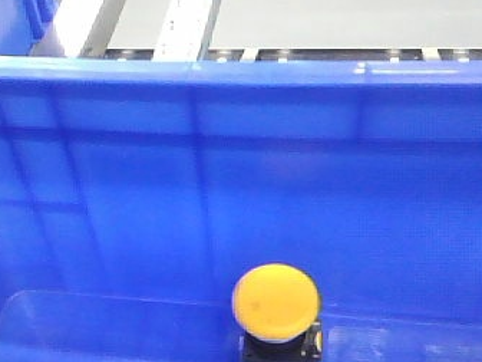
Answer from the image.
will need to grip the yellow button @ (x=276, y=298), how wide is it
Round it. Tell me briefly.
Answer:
4 cm or so.
